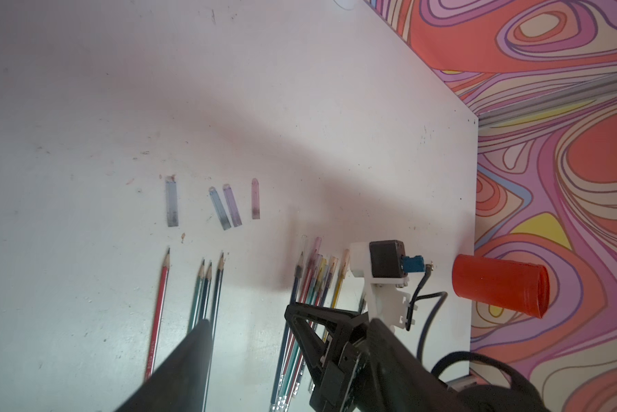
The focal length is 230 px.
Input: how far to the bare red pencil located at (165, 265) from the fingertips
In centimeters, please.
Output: 20.1
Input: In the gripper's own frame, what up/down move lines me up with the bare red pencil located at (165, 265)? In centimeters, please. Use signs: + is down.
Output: 7.9
